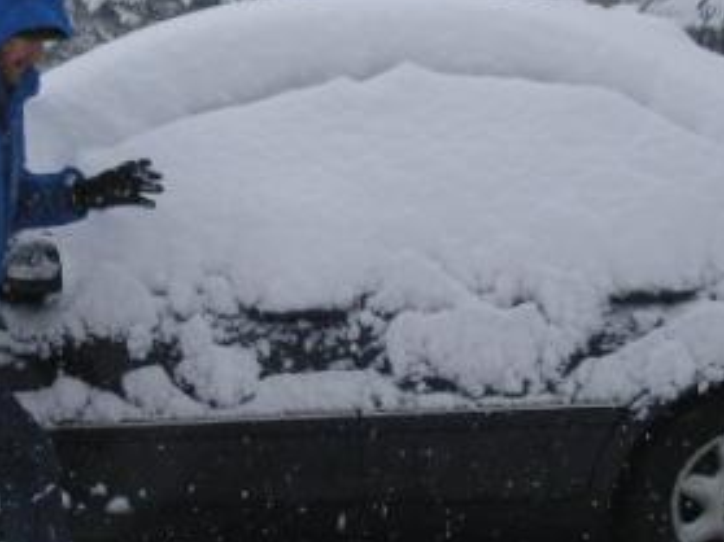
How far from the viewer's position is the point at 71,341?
10.5 feet

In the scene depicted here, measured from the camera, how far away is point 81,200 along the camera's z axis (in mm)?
3149

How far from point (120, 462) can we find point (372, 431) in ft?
2.17

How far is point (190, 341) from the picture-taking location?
3224mm

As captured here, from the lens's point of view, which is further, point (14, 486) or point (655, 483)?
point (655, 483)

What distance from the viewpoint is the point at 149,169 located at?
3207 millimetres

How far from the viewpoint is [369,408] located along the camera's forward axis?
327cm

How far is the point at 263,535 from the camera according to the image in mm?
3386

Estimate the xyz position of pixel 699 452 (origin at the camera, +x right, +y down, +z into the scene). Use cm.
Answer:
(88, 48, 337)

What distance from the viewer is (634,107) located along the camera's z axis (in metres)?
3.50

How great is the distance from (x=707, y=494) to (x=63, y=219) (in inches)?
72.4

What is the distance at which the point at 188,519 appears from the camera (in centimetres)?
329

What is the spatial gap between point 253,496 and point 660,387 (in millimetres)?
1099

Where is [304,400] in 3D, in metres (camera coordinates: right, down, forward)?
(-0.15, 0.34, 3.26)

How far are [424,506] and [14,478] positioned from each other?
1.11 meters

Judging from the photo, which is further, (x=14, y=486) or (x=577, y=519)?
(x=577, y=519)

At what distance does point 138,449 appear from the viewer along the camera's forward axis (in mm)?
3213

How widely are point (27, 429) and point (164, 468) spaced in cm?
48

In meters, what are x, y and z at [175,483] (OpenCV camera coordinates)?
(-0.49, 0.56, 3.25)

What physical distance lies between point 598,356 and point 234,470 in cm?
100
